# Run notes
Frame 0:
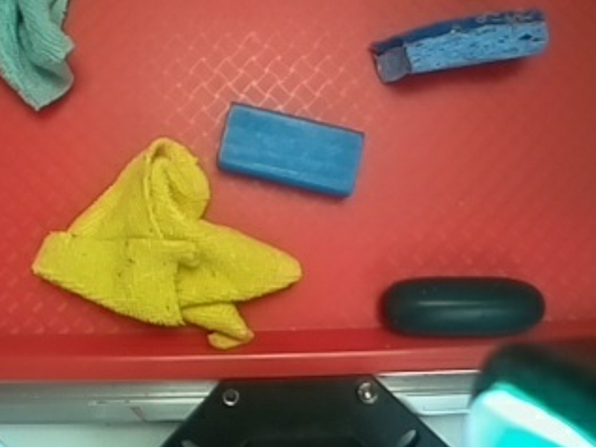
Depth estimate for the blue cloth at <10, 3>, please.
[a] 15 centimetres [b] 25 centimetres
[b]

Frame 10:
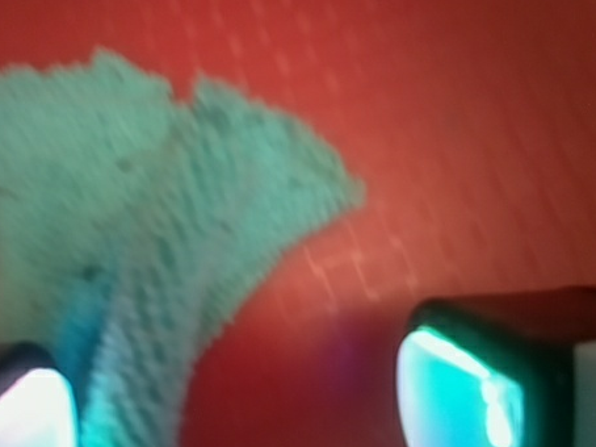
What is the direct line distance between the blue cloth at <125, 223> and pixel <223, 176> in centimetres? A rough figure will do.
2 centimetres

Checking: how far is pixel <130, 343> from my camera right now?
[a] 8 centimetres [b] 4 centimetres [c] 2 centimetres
[a]

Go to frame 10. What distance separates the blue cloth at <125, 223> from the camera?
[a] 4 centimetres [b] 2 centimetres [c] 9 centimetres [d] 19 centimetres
[c]

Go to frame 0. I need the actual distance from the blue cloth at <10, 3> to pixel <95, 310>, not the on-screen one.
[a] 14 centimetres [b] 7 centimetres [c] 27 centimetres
[a]

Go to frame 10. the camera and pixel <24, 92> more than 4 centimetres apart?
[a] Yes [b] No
[a]

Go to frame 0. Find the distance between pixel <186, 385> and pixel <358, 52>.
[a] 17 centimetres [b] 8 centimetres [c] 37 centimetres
[a]

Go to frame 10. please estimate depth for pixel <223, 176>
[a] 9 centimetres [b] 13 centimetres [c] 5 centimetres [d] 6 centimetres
[a]

